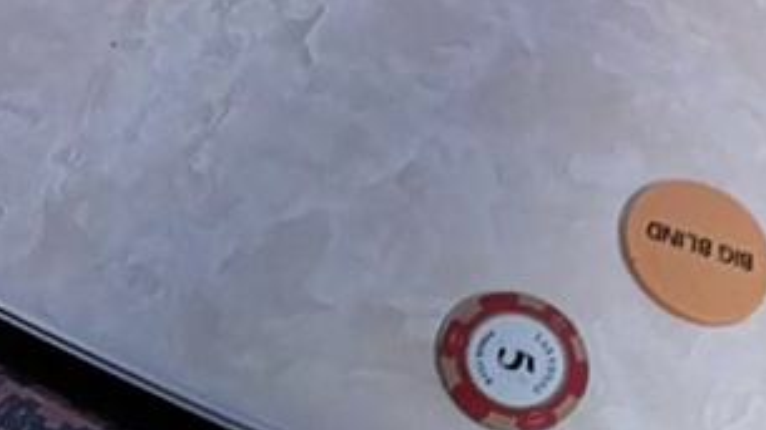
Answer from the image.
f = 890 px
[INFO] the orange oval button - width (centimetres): 5
